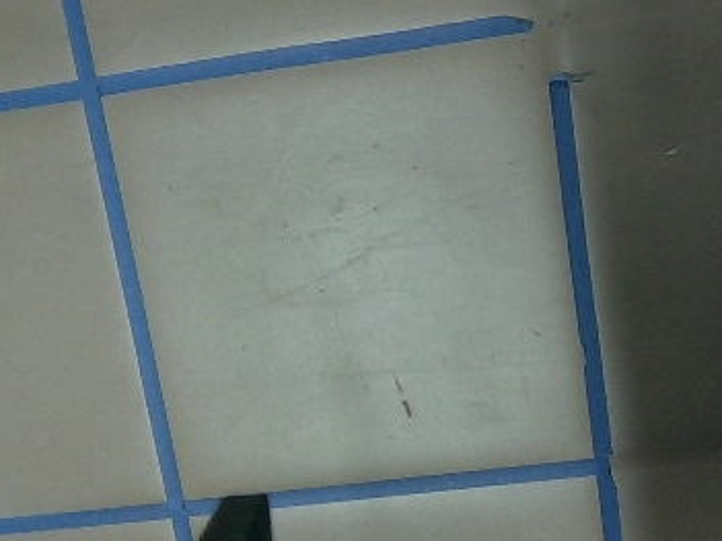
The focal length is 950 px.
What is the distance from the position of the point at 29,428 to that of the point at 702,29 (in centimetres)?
40.0

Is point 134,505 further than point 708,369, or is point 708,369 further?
point 134,505

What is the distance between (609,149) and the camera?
1.446ft

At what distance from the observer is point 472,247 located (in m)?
0.465

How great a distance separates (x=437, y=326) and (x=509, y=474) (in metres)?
0.087

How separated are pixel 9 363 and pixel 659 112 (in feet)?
1.171

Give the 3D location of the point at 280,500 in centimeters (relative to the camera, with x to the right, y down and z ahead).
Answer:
(-4.1, 12.1, 51.9)

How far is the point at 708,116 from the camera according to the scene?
0.428 meters

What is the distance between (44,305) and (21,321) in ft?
0.052

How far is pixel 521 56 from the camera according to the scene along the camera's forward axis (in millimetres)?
438

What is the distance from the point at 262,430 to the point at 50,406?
11.4cm

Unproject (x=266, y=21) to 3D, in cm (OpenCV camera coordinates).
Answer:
(-4.5, -11.9, 45.6)

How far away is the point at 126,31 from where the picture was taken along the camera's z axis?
1.540 feet

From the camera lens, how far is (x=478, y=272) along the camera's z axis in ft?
1.534

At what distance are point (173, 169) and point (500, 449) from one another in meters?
0.217

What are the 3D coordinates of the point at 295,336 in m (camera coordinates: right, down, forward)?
(-0.033, 0.033, 0.493)

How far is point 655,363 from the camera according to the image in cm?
46.3

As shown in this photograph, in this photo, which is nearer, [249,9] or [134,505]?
[249,9]

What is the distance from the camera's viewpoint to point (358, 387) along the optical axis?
0.494 meters

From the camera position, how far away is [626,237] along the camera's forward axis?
0.450 m

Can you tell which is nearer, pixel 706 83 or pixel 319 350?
pixel 706 83
